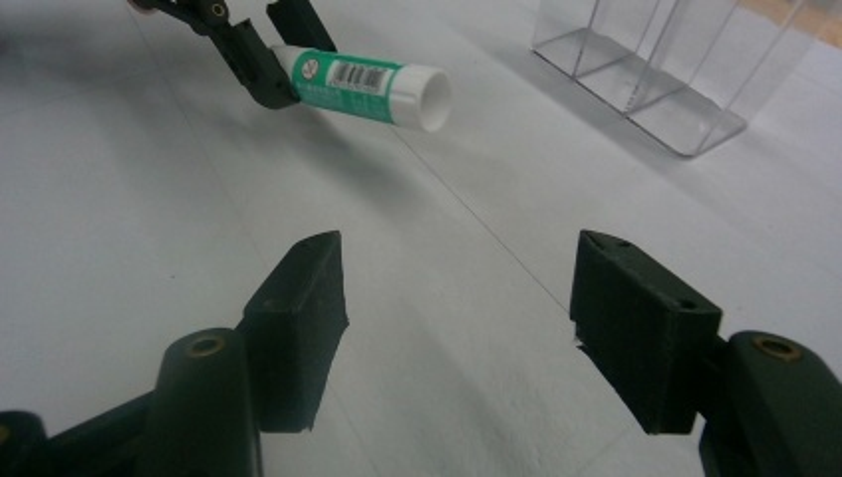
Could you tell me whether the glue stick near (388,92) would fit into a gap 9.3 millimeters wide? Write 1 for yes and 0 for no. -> 0
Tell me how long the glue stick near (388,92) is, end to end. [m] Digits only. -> 0.073
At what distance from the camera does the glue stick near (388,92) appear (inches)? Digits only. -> 6.8
